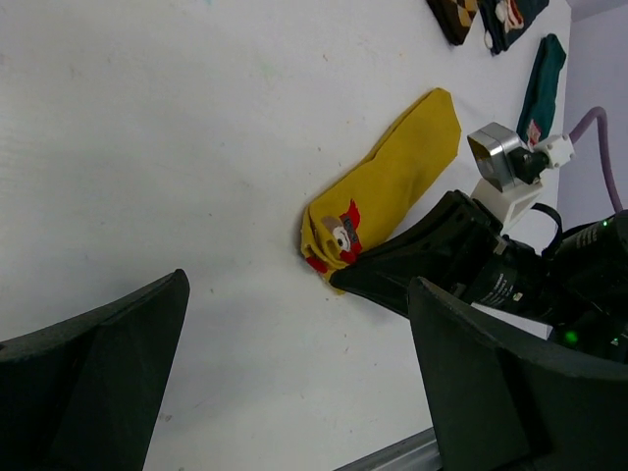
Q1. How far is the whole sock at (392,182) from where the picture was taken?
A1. roughly 14.4 inches

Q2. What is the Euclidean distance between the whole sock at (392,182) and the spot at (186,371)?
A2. roughly 9.5 inches

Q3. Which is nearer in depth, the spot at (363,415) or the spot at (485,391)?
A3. the spot at (485,391)

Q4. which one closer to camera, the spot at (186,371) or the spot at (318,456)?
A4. the spot at (186,371)

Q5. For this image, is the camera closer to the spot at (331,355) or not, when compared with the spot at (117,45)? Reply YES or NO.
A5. NO

